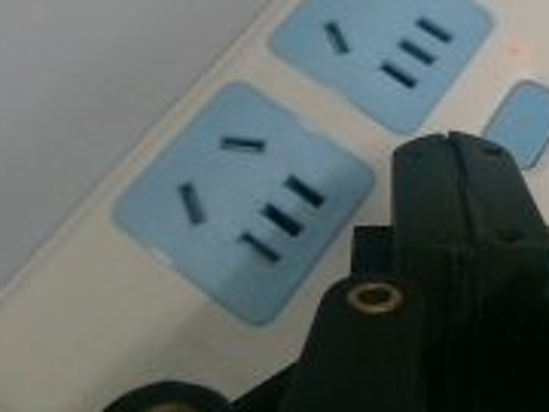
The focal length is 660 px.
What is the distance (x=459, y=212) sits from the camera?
0.269ft

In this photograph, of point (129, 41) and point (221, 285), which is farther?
point (129, 41)

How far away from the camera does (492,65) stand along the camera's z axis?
123 millimetres

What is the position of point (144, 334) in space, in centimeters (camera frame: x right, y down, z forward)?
(-2.0, 2.0, 11.3)

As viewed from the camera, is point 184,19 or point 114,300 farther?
point 184,19

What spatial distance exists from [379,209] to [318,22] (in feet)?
0.131

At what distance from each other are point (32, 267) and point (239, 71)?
49mm

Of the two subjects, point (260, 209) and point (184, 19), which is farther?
point (184, 19)

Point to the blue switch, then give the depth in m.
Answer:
(526, 120), 0.119 m

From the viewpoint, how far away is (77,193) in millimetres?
153

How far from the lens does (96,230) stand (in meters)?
0.119

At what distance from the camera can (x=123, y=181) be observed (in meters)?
0.122

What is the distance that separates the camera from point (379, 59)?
0.125 metres

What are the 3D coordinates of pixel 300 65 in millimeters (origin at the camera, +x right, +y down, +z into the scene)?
(5, -27, 126)

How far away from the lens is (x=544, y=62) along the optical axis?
0.402ft

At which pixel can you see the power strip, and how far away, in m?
(349, 132), 0.120 m

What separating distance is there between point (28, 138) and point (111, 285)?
0.059 m

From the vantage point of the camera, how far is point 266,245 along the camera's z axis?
11.5 centimetres
